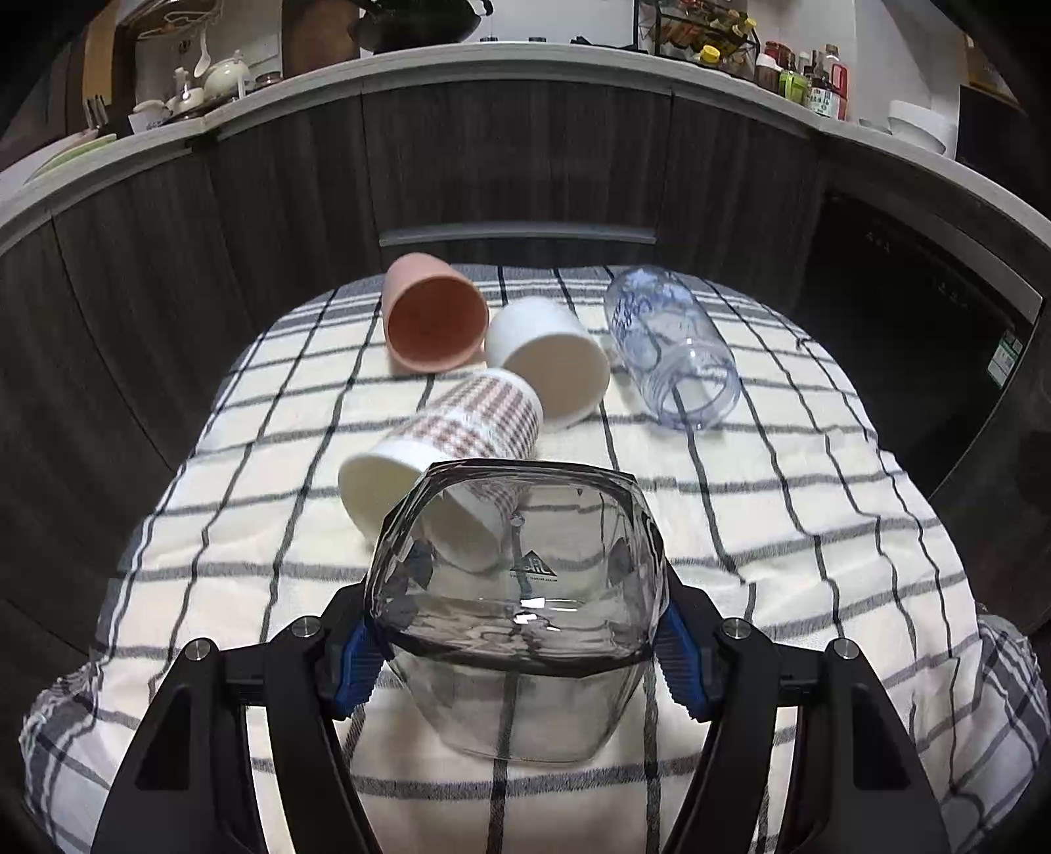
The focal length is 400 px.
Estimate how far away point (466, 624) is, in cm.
7.1
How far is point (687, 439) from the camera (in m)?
0.240
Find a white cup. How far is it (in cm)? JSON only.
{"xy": [552, 359], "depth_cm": 21.0}
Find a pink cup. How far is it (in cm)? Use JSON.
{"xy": [434, 316], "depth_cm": 28.1}
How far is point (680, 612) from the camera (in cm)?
8.0
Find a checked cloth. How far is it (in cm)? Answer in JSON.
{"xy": [789, 559], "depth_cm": 17.6}
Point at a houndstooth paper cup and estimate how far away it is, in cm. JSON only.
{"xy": [454, 427], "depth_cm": 15.7}
